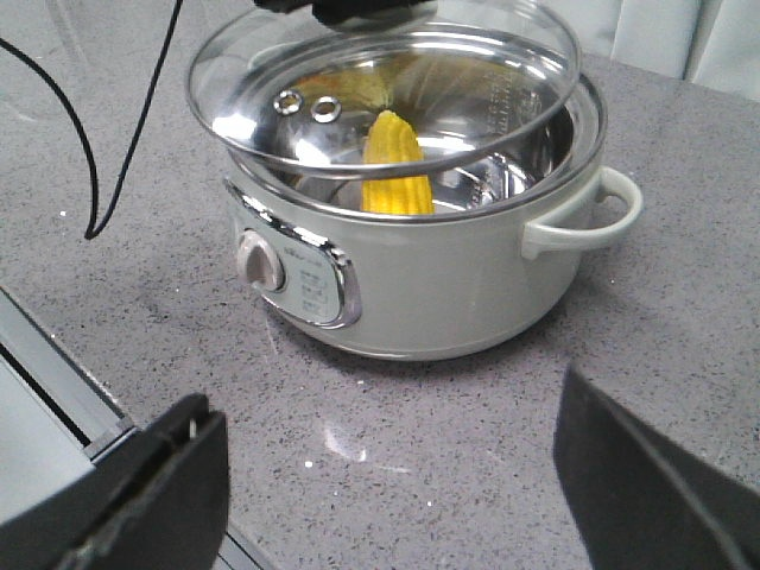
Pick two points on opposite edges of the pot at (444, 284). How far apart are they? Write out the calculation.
Actual span ≈ 23.0 cm
Edge pixels: (231, 219), (604, 115)
Span in pixels = √((604 - 231)² + (219 - 115)²) = 387 px
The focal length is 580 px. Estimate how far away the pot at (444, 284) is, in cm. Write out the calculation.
Depth = focal length · actual span / span in pixels = 580 · 23.0 / 387 = 34.5 cm
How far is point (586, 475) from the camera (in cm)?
10.1
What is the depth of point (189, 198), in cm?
53.3
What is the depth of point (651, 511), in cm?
7.9
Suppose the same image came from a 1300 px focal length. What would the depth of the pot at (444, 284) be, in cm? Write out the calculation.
Depth = focal length · actual span / span in pixels = 1300 · 23.0 / 387 = 77.3 cm
